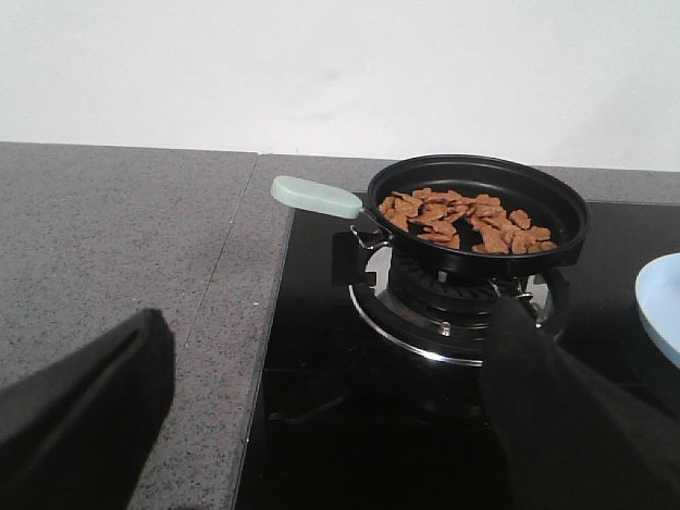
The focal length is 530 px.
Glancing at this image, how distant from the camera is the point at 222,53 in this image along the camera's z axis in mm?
612

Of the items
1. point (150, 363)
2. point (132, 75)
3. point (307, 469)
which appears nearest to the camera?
point (150, 363)

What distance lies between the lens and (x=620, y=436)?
0.243ft

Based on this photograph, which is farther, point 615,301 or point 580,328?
point 615,301

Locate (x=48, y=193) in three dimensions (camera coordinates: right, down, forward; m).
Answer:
(-0.314, -0.067, 0.578)

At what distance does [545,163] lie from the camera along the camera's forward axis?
2.248 ft

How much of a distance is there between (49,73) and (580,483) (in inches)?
28.16

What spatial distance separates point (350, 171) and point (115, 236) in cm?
27.8

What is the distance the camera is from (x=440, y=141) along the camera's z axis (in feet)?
2.197

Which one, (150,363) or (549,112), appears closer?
(150,363)

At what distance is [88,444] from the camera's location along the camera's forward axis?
0.079 meters

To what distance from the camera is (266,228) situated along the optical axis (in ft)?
1.753

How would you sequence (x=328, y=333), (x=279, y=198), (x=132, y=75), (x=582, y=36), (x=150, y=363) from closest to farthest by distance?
(x=150, y=363), (x=279, y=198), (x=328, y=333), (x=582, y=36), (x=132, y=75)

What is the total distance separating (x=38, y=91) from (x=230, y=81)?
0.771 feet

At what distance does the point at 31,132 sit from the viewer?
0.676 m

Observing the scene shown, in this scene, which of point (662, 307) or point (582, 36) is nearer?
point (662, 307)

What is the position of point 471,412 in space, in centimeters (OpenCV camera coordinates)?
(8.5, 10.2, 35.1)

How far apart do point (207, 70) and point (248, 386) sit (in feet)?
1.349

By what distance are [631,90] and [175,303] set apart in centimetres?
56.5

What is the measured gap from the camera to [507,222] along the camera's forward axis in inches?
16.01

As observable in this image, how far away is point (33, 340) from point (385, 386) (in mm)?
258

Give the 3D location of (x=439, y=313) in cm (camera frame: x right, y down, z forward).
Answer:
(7.5, 4.4, 40.4)

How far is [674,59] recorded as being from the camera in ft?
1.979
